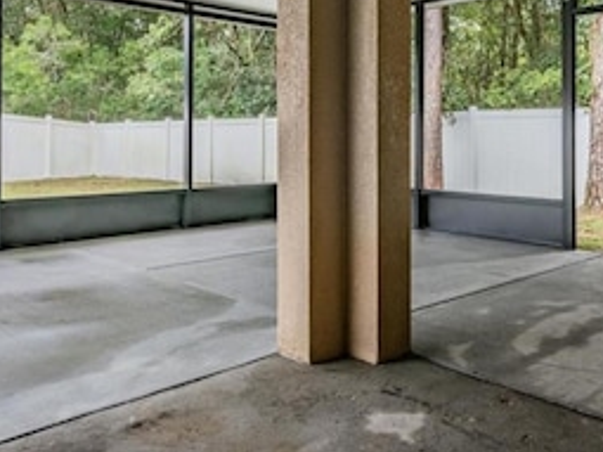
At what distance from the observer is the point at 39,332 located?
3789 mm

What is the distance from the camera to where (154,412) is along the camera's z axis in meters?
2.69

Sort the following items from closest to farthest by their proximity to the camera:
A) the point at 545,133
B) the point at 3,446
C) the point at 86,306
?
the point at 3,446, the point at 86,306, the point at 545,133

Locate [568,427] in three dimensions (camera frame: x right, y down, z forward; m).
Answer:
(1.02, 0.74, 2.41)

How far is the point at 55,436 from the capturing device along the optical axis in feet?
8.30

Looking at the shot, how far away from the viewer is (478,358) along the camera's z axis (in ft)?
10.3

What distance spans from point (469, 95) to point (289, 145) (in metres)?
8.22

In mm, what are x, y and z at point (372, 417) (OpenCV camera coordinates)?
(290, 720, 2547)

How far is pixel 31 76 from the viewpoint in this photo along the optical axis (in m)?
10.9

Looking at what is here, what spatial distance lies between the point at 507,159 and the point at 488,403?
4456 millimetres

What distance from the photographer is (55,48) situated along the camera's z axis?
11.0m

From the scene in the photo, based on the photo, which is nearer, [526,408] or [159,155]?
[526,408]

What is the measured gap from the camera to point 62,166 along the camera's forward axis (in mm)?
8158

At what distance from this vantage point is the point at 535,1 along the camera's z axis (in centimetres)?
958

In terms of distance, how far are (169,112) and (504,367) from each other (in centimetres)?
927

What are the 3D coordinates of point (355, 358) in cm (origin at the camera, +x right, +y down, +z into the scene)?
(28, 62, 317)

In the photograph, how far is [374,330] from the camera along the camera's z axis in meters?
3.05

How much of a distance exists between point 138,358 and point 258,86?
8869 millimetres

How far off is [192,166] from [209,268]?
271 cm

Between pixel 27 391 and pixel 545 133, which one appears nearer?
pixel 27 391

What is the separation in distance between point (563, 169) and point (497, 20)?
5182 mm

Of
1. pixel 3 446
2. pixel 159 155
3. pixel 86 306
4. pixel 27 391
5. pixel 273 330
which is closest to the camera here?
pixel 3 446
